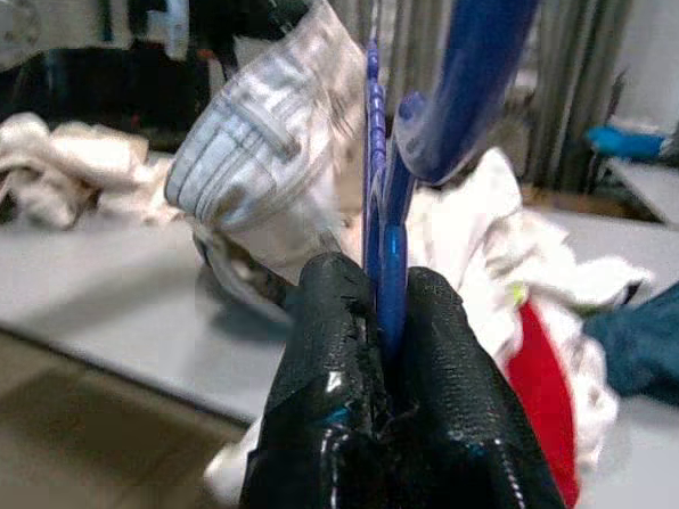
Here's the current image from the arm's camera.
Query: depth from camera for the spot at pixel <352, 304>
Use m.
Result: 0.072 metres.
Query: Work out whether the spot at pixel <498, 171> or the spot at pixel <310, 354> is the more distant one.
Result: The spot at pixel <498, 171>.
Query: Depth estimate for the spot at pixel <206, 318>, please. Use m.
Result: 0.465 metres.
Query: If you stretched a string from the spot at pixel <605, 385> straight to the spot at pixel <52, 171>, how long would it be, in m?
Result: 0.740 metres.
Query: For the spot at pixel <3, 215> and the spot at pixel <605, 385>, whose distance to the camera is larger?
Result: The spot at pixel <3, 215>.
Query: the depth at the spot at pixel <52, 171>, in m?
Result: 0.677 metres.
